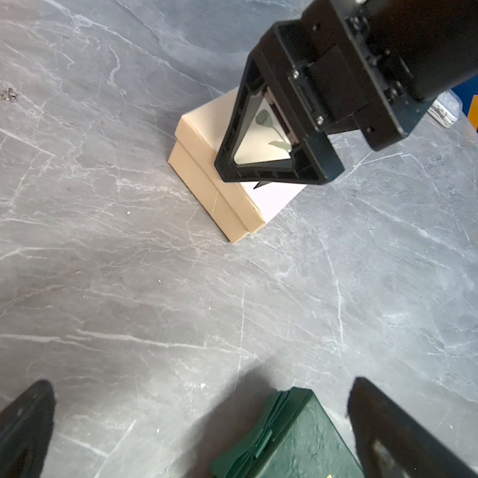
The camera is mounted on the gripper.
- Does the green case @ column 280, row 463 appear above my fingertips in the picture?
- no
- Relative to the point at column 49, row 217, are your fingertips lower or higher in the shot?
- lower
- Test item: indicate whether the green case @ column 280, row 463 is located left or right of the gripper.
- right
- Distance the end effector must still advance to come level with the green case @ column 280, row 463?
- 3.0 centimetres
